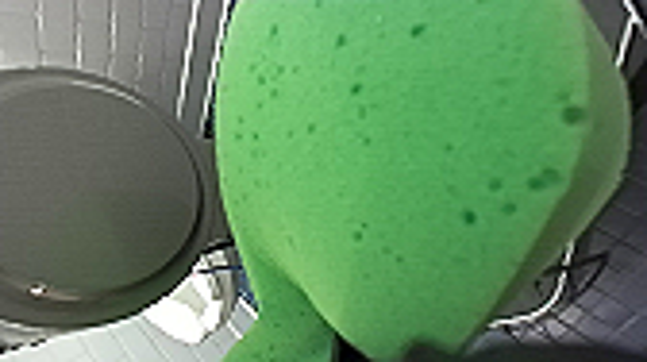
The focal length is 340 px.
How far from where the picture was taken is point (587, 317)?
0.582 meters

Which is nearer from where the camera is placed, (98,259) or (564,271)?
(98,259)

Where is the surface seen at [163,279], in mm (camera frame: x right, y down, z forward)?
(-78, 49, 174)

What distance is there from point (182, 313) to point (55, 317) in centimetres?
80.1

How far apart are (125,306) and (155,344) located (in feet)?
4.387

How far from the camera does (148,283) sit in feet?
0.554

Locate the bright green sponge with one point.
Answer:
(406, 163)

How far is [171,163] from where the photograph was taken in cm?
18.7

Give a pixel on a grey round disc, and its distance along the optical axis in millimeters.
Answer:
(90, 194), 159 millimeters

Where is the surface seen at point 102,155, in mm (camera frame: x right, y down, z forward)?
(-106, -14, 167)

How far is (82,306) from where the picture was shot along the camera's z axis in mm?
151

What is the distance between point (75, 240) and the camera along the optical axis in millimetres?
151

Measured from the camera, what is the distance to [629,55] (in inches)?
13.58

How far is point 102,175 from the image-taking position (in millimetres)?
164

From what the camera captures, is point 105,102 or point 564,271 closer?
point 105,102

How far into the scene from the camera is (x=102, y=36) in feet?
2.837

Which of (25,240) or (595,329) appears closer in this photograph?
(25,240)

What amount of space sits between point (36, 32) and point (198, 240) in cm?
91.6
